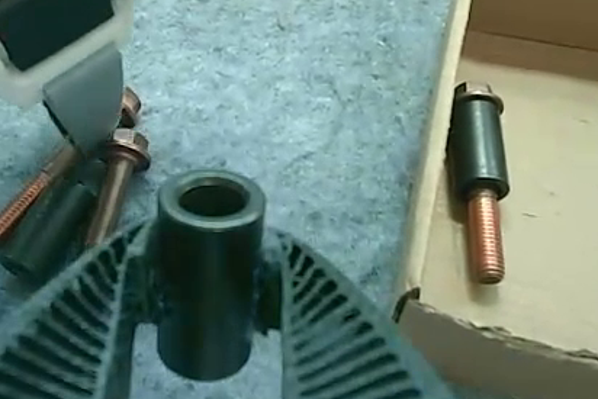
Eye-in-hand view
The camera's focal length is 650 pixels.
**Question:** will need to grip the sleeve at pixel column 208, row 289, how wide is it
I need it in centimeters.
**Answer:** About 1.8 cm.

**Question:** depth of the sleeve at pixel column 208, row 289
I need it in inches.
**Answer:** About 4.4 in.

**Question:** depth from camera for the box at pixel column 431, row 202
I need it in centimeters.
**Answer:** About 17.5 cm.

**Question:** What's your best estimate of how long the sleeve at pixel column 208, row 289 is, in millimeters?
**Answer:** About 39 mm.

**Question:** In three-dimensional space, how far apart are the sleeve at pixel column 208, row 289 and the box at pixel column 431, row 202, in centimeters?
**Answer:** About 8.5 cm.

